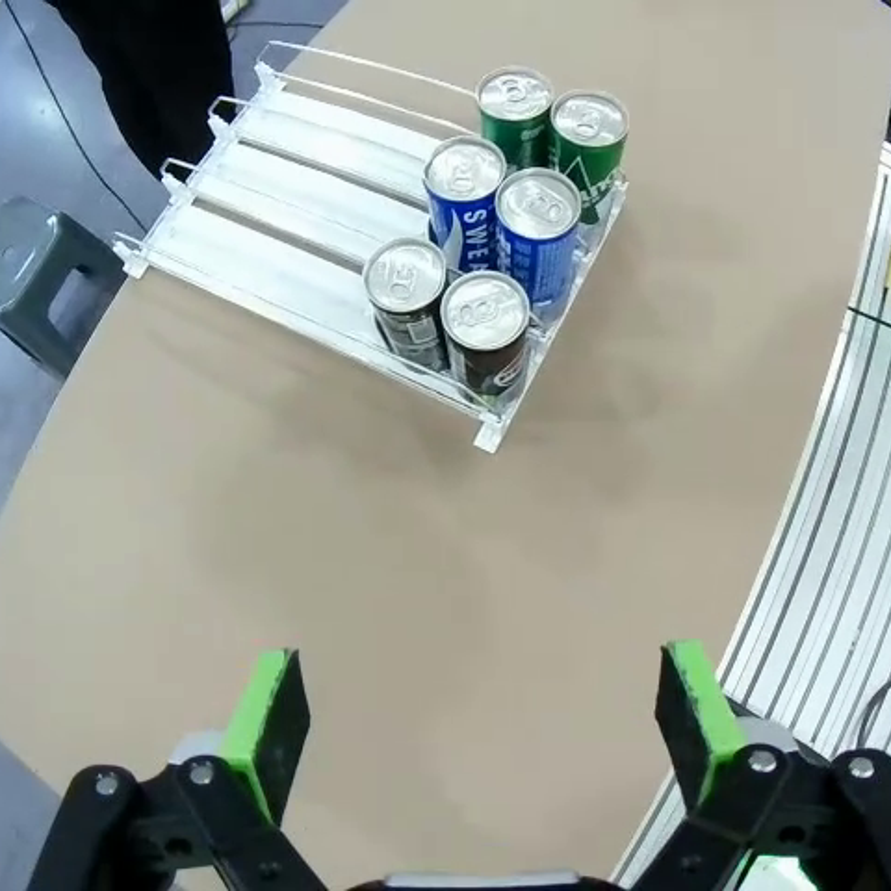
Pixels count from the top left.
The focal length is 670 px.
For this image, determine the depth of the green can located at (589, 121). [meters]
0.397
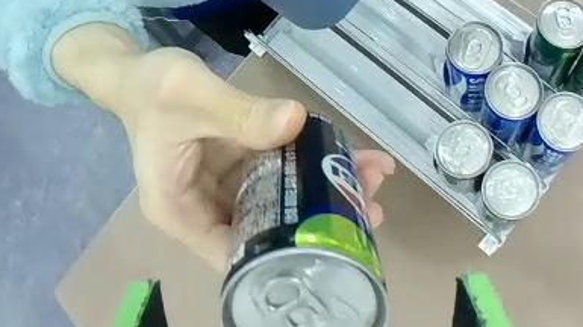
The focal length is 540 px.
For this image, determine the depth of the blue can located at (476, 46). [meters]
0.473
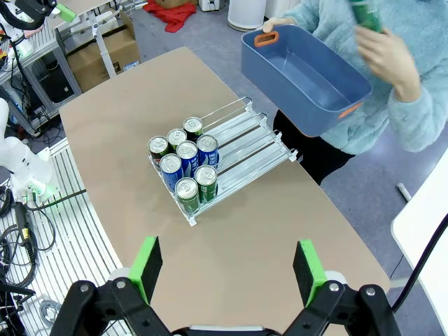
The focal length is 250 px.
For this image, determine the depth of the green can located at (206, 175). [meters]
0.573
